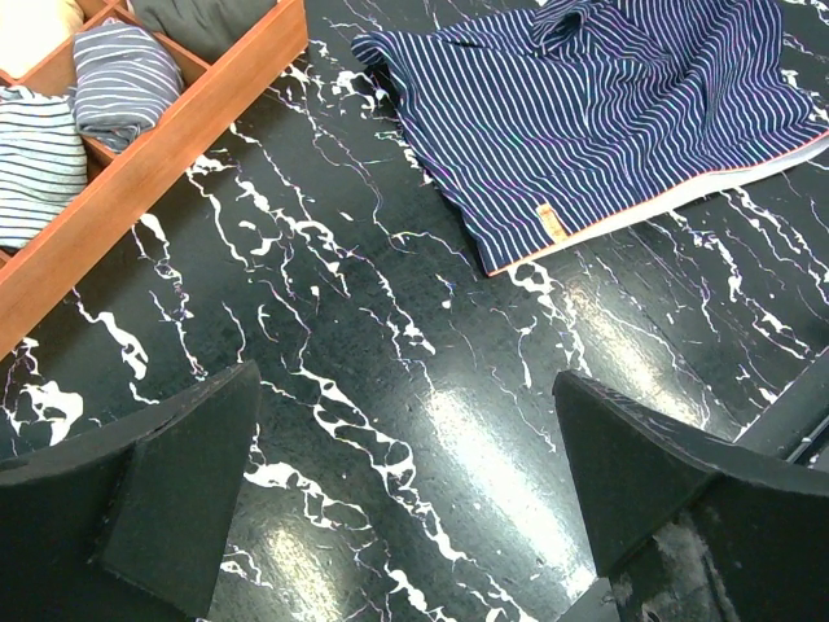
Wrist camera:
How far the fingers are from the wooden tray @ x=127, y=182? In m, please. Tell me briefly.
Approximately 0.268 metres.
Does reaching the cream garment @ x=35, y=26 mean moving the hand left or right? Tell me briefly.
The cream garment @ x=35, y=26? left.
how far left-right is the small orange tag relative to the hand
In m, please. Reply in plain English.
0.100 metres to the right to line up with the small orange tag.
